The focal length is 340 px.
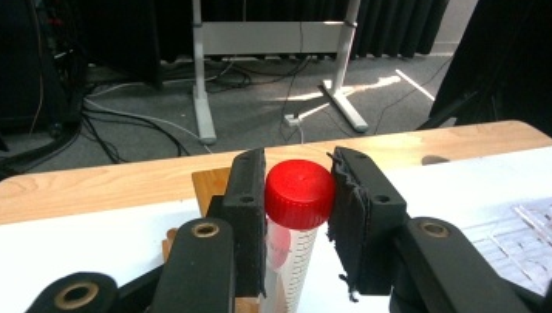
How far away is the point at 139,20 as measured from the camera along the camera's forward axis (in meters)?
1.397

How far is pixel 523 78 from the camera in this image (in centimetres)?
126.6

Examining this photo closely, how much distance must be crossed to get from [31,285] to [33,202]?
124 mm

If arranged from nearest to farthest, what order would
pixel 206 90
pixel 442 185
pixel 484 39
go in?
pixel 442 185 → pixel 484 39 → pixel 206 90

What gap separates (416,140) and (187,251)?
1.690 feet

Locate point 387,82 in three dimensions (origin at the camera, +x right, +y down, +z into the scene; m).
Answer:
(0.687, -0.453, 2.105)

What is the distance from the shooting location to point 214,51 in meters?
1.629

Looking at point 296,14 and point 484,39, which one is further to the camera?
point 296,14

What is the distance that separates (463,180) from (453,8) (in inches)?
98.12

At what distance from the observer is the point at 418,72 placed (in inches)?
89.80

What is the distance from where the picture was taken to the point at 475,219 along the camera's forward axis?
0.368 metres

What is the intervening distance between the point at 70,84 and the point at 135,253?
148.9 cm

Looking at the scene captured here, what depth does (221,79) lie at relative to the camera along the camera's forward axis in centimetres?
193.3

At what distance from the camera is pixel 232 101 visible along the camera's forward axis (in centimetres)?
175.4

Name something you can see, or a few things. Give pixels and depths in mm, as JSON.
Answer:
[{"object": "glossy red ribbed cap", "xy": [299, 194], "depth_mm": 87}]

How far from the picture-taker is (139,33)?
143.3 centimetres

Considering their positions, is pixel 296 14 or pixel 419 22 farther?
pixel 419 22

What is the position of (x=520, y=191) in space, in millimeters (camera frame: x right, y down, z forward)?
(298, 43, 413)
